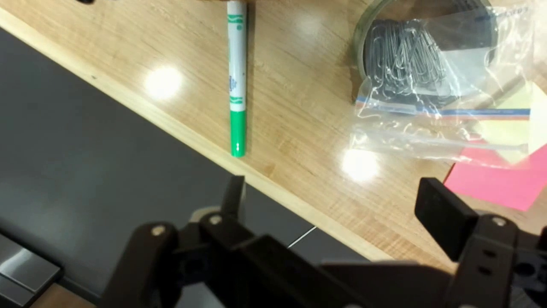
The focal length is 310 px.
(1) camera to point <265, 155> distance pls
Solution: Its depth is about 0.309 meters.
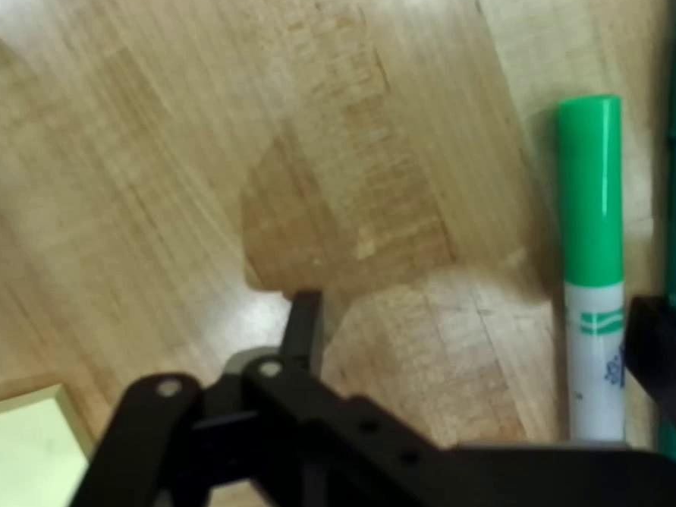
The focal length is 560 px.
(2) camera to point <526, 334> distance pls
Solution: Its depth is about 0.156 meters.
